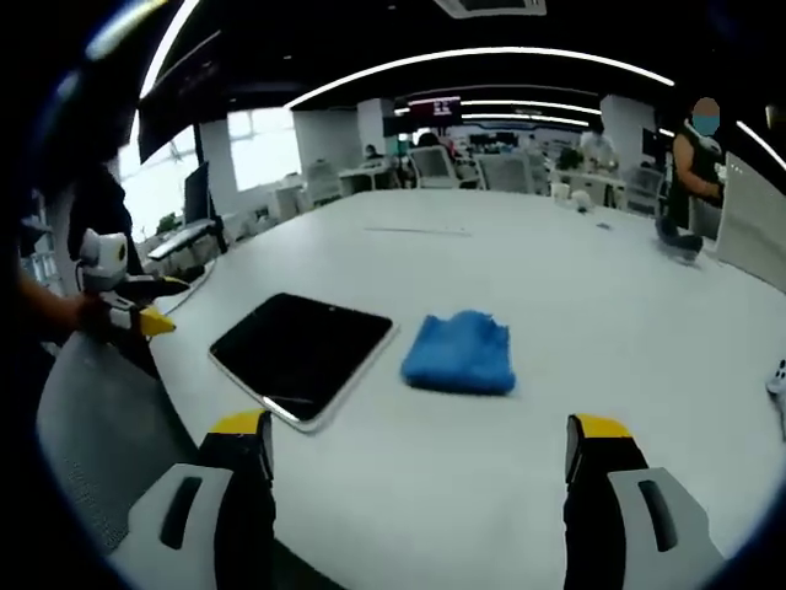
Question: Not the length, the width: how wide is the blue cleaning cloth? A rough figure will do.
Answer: approx. 9 cm

